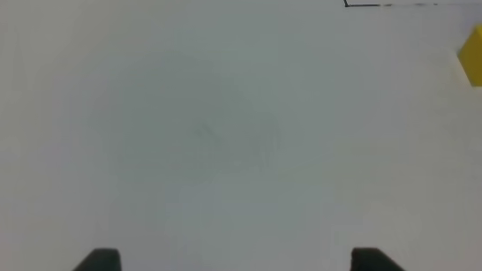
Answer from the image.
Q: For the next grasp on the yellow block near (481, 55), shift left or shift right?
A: That's right.
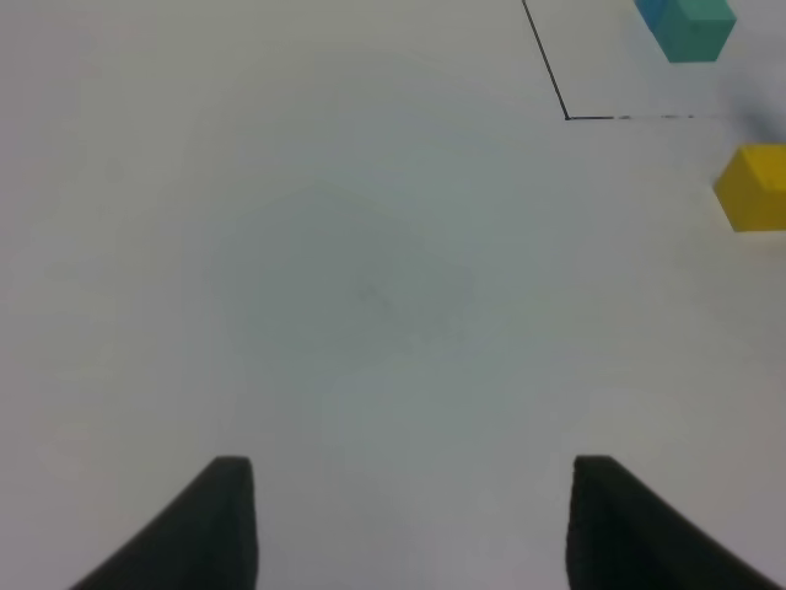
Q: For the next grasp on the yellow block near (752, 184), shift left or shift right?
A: That's right.
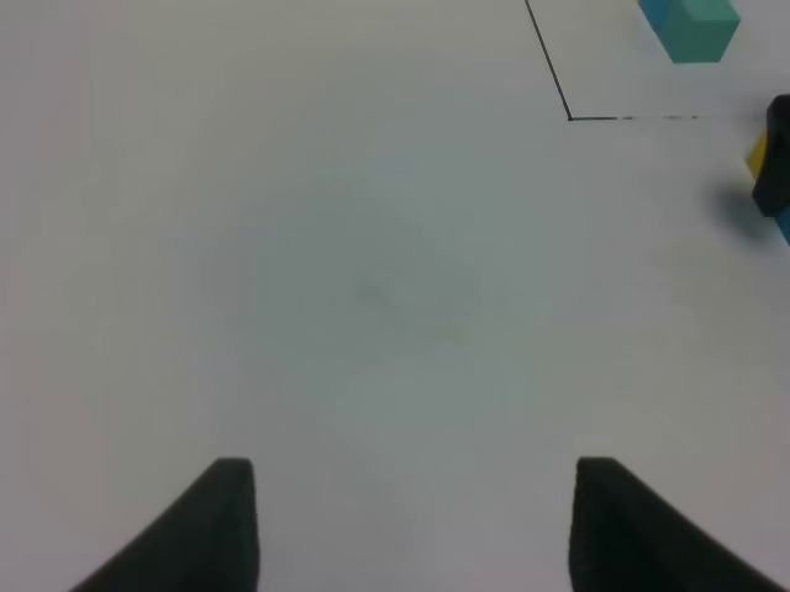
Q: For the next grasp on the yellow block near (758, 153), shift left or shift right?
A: That's right.
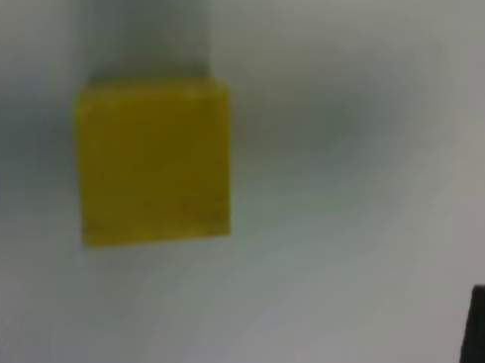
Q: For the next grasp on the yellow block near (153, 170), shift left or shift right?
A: That's left.
